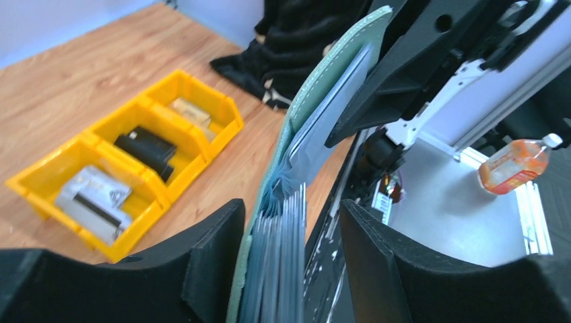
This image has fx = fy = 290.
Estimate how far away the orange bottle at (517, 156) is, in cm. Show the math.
Real size ≈ 10.6 cm
Edges: (510, 143), (531, 180)
Apparent size = √((531 − 510)² + (180 − 143)²) = 43 px
Depth = focal length × real size / apparent size = 290 × 10.6 / 43 = 71.5 cm
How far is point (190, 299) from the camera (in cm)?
7.4
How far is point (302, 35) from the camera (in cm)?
62.7
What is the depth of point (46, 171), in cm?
43.3
